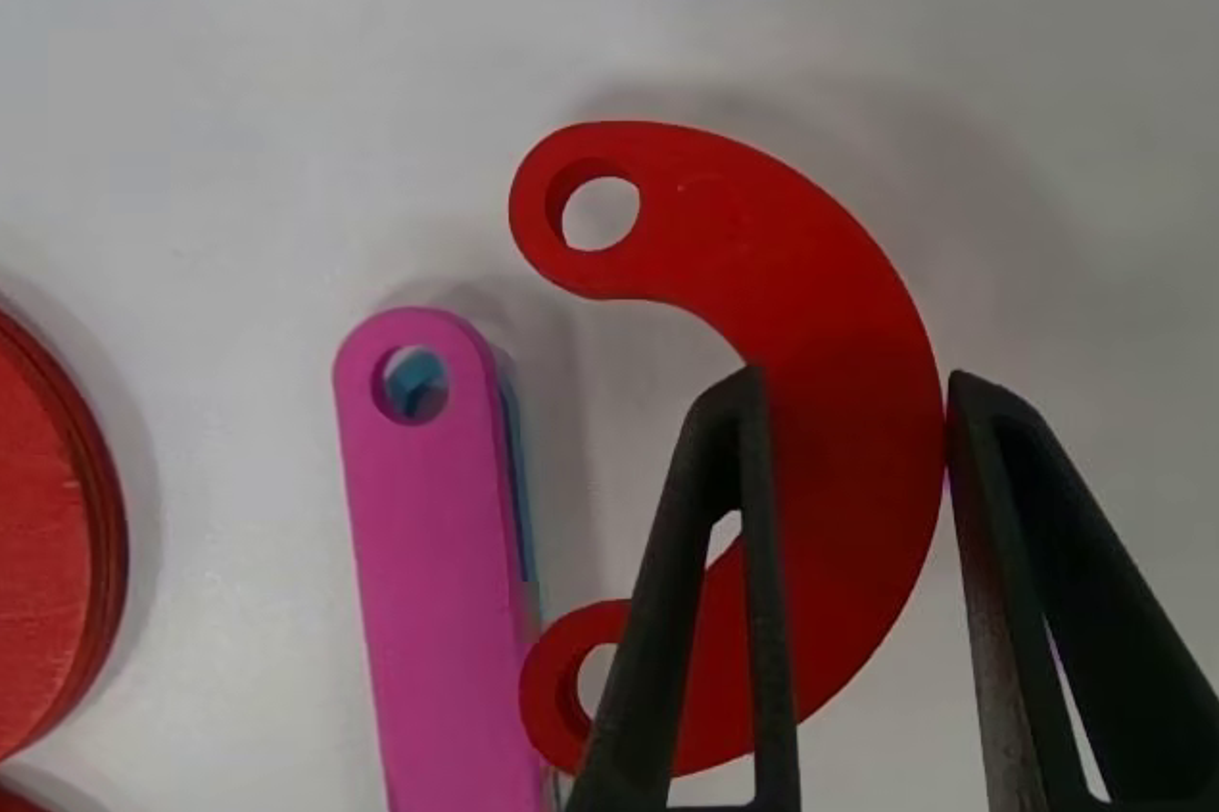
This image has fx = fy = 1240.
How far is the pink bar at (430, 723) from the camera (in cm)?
16.2
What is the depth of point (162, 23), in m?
0.16
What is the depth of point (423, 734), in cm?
15.8
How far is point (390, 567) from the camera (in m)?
0.15
